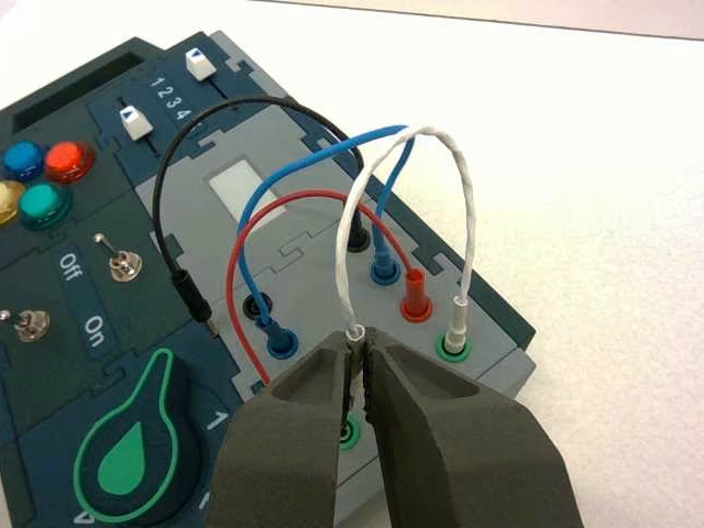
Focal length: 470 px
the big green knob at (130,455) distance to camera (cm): 16.8
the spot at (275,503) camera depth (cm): 6.9
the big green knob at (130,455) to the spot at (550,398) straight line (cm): 21.4
